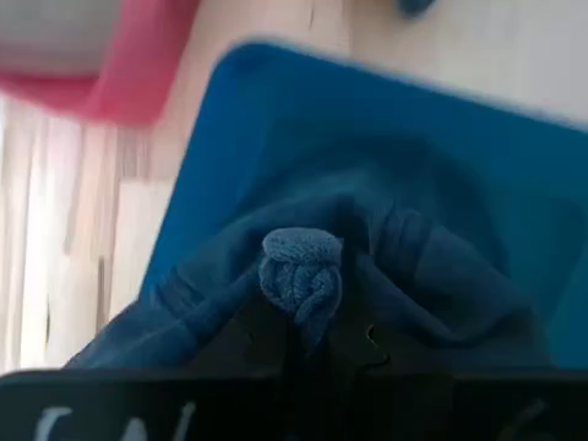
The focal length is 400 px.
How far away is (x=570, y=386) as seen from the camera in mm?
37

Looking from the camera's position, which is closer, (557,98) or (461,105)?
(461,105)

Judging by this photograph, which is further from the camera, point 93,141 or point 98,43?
point 93,141

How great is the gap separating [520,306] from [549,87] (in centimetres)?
15.4

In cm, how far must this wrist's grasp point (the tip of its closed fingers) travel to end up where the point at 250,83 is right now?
9.8

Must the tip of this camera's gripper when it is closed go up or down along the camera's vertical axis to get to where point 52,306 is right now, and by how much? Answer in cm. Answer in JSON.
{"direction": "down", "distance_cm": 3.9}

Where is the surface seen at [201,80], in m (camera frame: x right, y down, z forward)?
(-0.057, -0.085, 0.237)

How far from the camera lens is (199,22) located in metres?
0.24

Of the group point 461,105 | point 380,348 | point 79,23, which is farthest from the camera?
point 79,23

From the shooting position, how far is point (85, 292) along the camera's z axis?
0.25 metres

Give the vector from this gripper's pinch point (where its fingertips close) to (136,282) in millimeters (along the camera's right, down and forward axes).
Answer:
(-101, 19, 135)

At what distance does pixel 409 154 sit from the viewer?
0.17 meters

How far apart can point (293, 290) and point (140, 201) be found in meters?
0.19

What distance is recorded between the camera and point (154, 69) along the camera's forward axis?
210 millimetres

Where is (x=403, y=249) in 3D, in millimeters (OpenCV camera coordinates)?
(28, 8, 107)

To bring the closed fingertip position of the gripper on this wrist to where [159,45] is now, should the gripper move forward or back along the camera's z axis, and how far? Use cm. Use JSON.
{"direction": "forward", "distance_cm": 9.5}

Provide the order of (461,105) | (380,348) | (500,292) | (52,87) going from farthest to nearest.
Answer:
(52,87), (461,105), (500,292), (380,348)

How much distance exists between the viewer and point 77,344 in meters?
0.25

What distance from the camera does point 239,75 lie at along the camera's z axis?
16.2 cm

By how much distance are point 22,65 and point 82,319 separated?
0.16m

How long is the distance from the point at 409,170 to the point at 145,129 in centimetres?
16.4

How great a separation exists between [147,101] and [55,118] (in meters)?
0.09

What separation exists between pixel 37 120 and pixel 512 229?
29.1 cm

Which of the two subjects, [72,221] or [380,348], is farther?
[72,221]

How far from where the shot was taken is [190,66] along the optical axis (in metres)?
0.24

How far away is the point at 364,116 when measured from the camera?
0.17 m

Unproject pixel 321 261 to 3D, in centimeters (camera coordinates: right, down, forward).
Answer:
(0.6, 0.9, 8.8)
